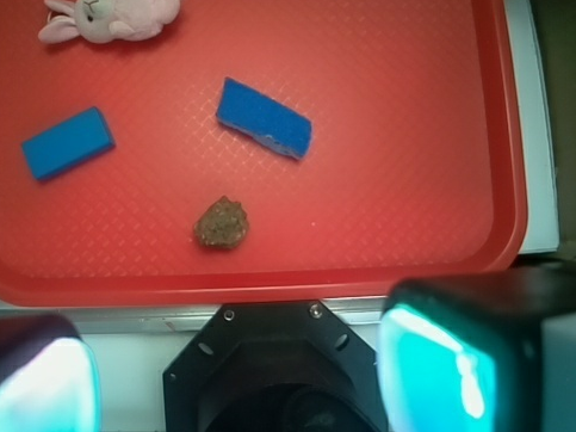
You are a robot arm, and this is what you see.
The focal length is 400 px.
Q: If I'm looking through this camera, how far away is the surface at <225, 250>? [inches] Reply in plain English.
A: The camera is 10.9 inches from the surface at <225, 250>.
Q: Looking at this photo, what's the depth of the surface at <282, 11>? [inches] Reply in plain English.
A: 11.3 inches.
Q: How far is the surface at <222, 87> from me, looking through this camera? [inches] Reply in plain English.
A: I'd estimate 11.0 inches.
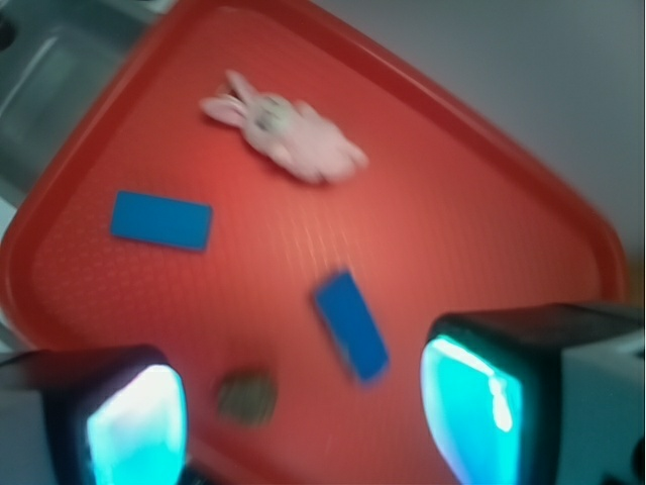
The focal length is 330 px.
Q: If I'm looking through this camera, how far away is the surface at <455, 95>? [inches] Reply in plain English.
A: The camera is 10.1 inches from the surface at <455, 95>.
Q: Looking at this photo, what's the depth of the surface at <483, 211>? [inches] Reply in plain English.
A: 9.7 inches.
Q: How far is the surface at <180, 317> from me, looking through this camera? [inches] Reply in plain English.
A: I'd estimate 8.5 inches.
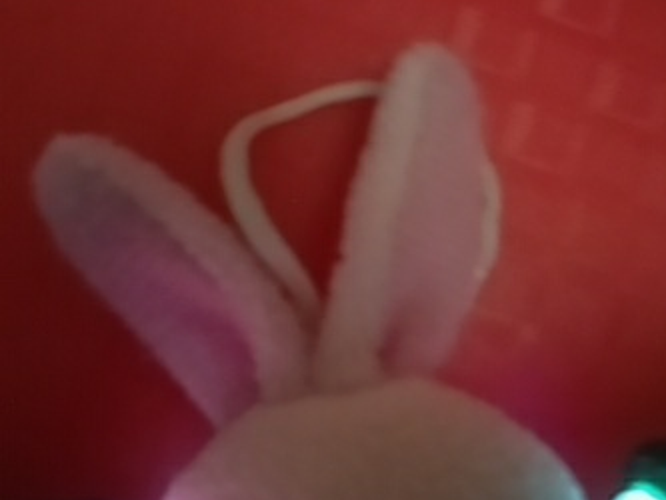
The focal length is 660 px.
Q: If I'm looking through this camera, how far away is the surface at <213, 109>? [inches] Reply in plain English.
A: The camera is 2.8 inches from the surface at <213, 109>.
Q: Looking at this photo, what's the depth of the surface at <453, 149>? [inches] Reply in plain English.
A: 2.7 inches.
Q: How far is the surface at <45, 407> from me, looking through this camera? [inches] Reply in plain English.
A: I'd estimate 2.7 inches.
